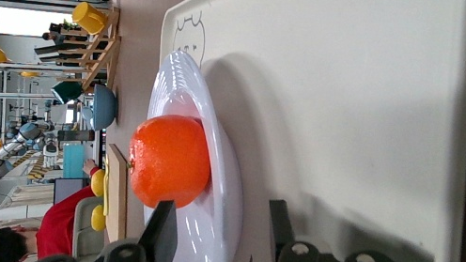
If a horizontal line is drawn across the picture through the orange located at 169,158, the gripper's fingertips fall below it.
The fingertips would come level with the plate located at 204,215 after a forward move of 10.5 centimetres.
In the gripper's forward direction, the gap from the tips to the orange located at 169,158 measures 8.8 centimetres.
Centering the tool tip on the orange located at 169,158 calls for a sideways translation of 4.1 centimetres to the left.
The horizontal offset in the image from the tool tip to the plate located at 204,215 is 1.9 centimetres to the left.
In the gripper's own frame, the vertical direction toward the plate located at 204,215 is down.
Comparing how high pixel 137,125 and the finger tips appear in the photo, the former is higher.
